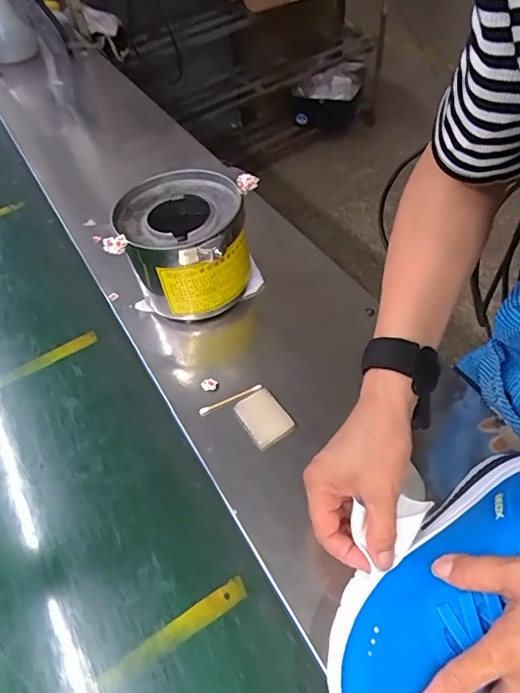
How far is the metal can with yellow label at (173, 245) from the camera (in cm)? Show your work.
Edges: (183, 169), (183, 321)
Physical size ≈ 17.9 cm
Size in the image = 321 − 169 = 152 px
Focal length ≈ 480 px
Distance = focal length × physical size / size in the image = 480 × 17.9 / 152 = 56.5 cm
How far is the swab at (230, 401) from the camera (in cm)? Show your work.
Edges: (199, 414), (262, 387)
Physical size ≈ 7.0 cm
Size in the image = √((262 − 199)² + (414 − 387)²) = 69 px
Distance = focal length × physical size / size in the image = 480 × 7.0 / 69 = 48.7 cm
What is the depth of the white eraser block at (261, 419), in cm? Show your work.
Edges: (248, 395), (279, 440)
Physical size ≈ 5.4 cm
Size in the image = √((279 − 248)² + (440 − 395)²) = 55 px
Distance = focal length × physical size / size in the image = 480 × 5.4 / 55 = 47.1 cm
